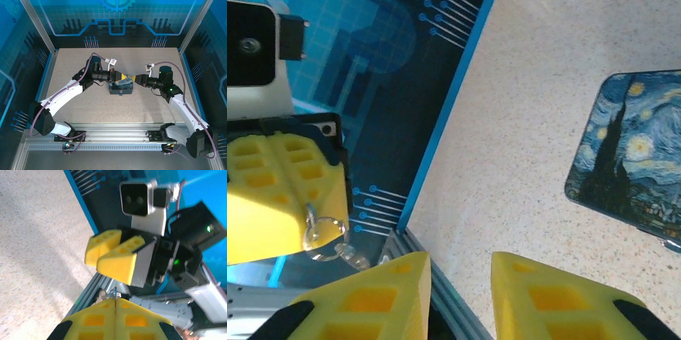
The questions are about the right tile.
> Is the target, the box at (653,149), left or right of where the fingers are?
Right
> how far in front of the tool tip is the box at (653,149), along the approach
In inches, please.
Around 6.0 inches
